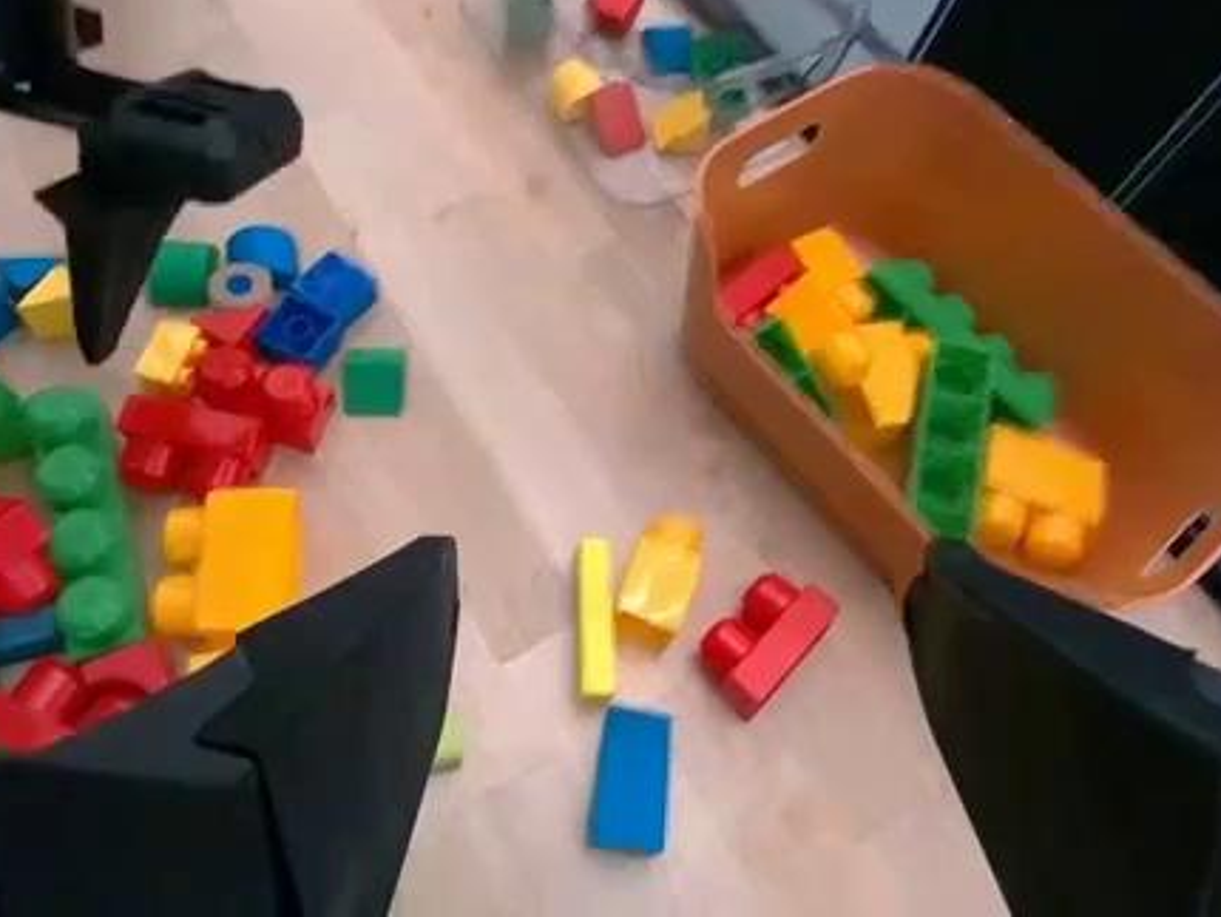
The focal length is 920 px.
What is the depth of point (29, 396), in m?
0.416
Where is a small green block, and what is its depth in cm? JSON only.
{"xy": [376, 373], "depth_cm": 47.4}
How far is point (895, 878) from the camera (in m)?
0.401
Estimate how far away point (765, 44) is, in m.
0.630
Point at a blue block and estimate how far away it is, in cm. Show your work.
Pixel: (628, 819)
Opposite edges: (624, 850), (642, 709)
Span in pixels = √((642 − 624)² + (850 − 709)²) = 142 px
True span ≈ 5.7 cm
Distance = focal length × true span / span in pixels = 920 × 5.7 / 142 = 36.9 cm
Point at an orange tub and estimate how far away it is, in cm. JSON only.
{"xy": [924, 174], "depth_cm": 50.8}
